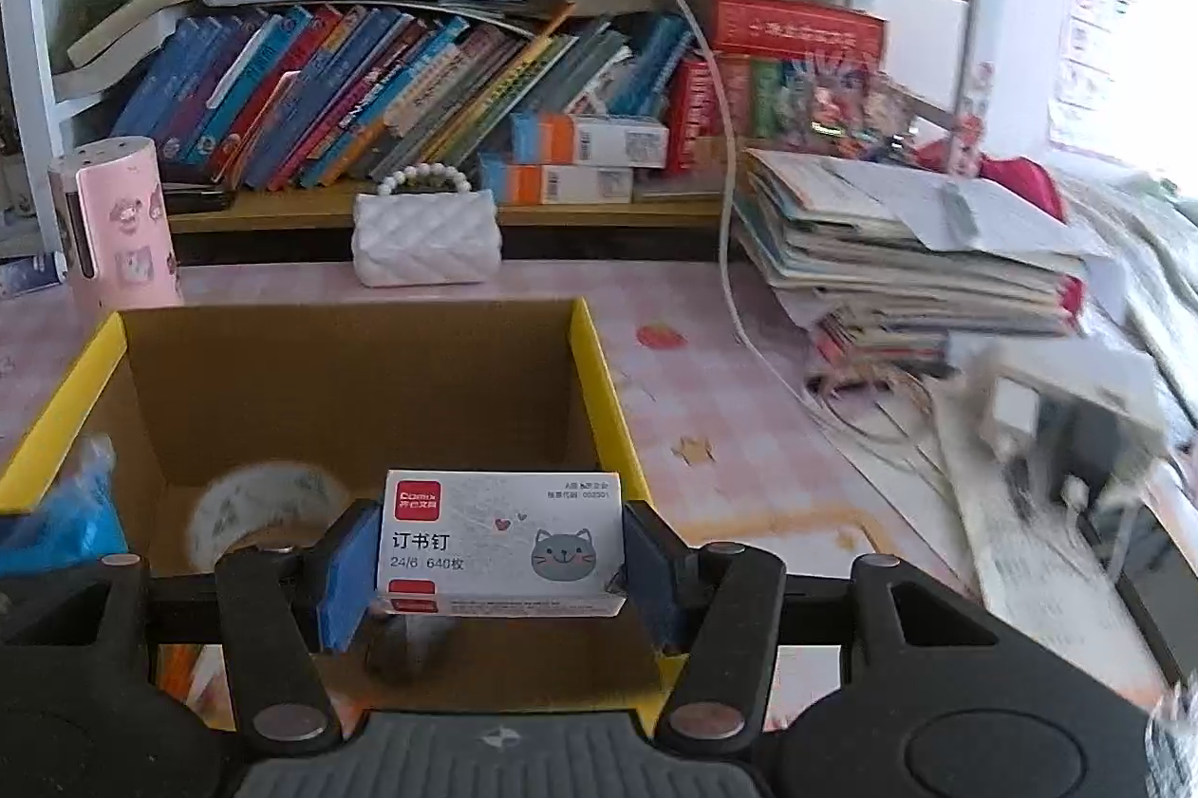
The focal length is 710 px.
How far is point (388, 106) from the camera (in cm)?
67.8
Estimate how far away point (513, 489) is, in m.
0.144
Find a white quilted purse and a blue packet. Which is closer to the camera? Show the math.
White quilted purse: at (426, 230), depth ≈ 59.6 cm
Blue packet: at (66, 525), depth ≈ 13.9 cm
Compare the depths: 13.9 < 59.6
Answer: blue packet
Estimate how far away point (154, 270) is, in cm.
46.9
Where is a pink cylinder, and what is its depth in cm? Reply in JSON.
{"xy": [120, 222], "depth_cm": 43.4}
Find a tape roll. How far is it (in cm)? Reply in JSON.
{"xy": [255, 501], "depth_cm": 35.1}
